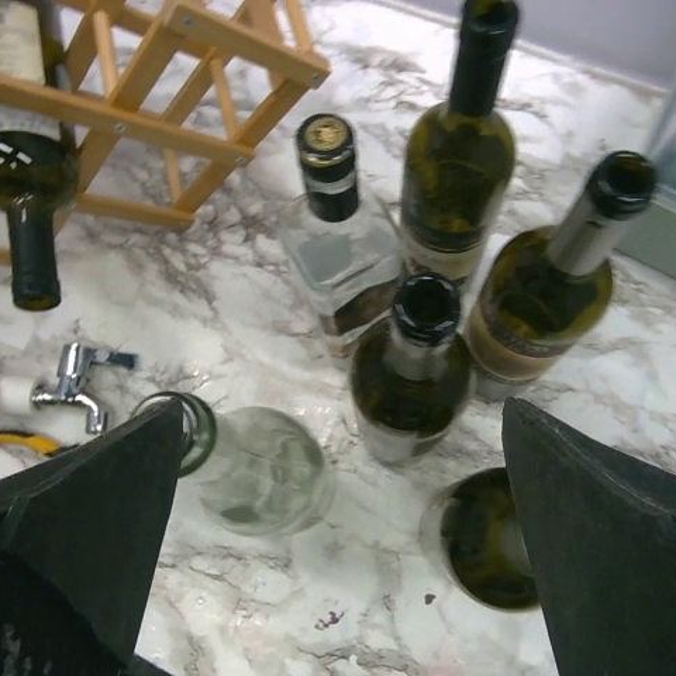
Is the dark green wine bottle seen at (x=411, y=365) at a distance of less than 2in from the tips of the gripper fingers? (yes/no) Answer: No
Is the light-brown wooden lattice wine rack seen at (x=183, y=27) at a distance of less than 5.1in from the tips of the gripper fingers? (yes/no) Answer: No
